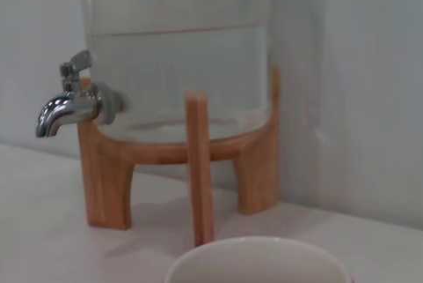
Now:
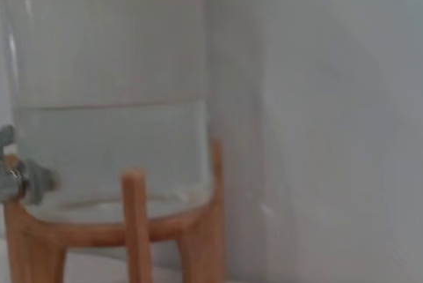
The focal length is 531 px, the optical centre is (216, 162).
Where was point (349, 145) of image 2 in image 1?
[407, 73]
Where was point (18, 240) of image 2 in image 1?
[90, 157]
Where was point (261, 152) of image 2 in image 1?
[318, 79]
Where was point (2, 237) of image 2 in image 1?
[71, 156]
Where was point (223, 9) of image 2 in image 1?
out of view
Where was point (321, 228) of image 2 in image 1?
[373, 154]
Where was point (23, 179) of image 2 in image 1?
[97, 101]
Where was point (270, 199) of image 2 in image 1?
[324, 126]
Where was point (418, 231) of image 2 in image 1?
out of view
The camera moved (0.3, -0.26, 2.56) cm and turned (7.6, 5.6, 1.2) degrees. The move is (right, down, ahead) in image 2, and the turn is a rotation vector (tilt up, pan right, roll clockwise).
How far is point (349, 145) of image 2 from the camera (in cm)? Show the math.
In image 1: (407, 73)
Lens distortion: small
Without the rotation = (407, 73) rotated by (-7.6, -5.6, -1.2) degrees = (347, 143)
Parallax in x = 347 - 349 = -2 px, too small to triangulate
Depth ~ 45.2 cm
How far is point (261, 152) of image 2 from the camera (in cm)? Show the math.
In image 1: (318, 79)
Lens distortion: small
Without the rotation = (318, 79) rotated by (-7.6, -5.6, -1.2) degrees = (263, 149)
Parallax in y = 149 - 152 = -3 px, too small to triangulate
Depth ~ 49.2 cm
